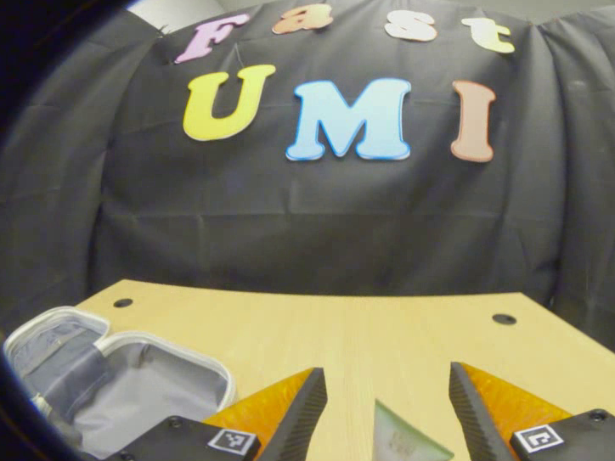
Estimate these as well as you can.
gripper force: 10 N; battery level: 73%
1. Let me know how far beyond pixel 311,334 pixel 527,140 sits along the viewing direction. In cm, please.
23.1
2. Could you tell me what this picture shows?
A gripper with two orange and black fingers reaches over a light wooden table holding an open grey case with white edging, in front of a black backdrop with colourful letters spelling "Fast UMI".
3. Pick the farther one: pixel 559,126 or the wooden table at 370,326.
pixel 559,126
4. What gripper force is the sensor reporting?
10 N
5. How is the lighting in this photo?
The scene is brightly and fairly evenly lit, though the far left edge is dark.
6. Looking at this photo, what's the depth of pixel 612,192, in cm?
45.1
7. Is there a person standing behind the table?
No, there's no person in view.
